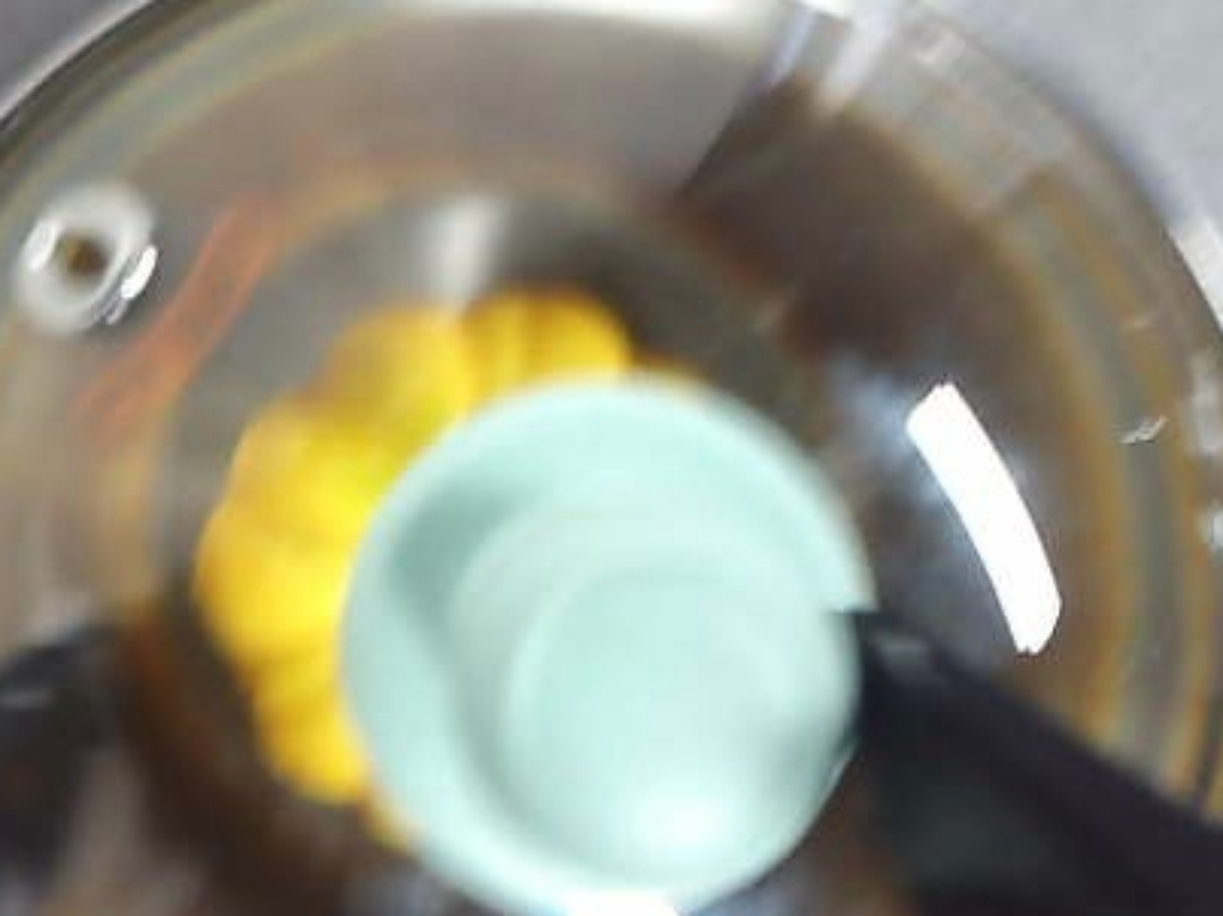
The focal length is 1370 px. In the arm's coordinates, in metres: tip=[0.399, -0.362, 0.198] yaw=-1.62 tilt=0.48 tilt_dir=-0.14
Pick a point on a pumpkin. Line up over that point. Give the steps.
Pumpkin: at (280, 523)
Where the gripper would land: (489, 657)
Gap right in the picture ≈ -0.024 m
Gap up in the picture ≈ 0.011 m
Picture right, in the arm's axes = (cos(yaw), sin(yaw)) = (cos(-1.62), sin(-1.62)) = (-0.049, -0.999)
Picture up, in the arm's axes = (-sin(yaw), cos(yaw)) = (0.999, -0.049)
Move = gap right × picture right + gap up × picture up = -0.024 × (-0.049, -0.999) + 0.011 × (0.999, -0.049) = (0.012, 0.023) m
New position = tip + move = (0.399, -0.362) + (0.012, 0.023) = (0.411, -0.339) m
Distance to move = √(0.012² + 0.023²) = 0.026 m
Lined up before moving (within 0.02 m)? 0.026 ≥ 0.02, so no
